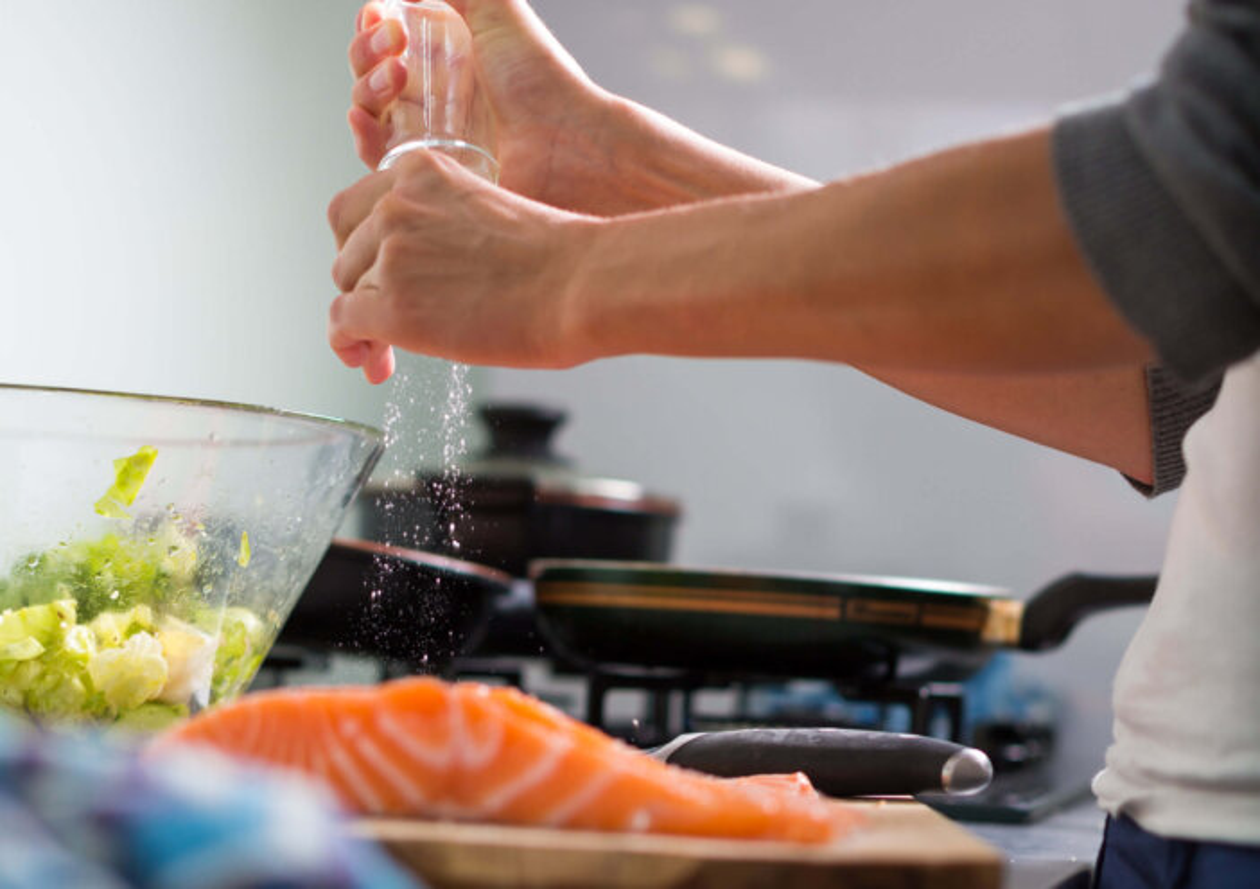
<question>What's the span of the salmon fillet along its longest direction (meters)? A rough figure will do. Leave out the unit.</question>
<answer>0.22</answer>
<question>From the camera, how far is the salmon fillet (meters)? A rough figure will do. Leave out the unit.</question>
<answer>0.66</answer>
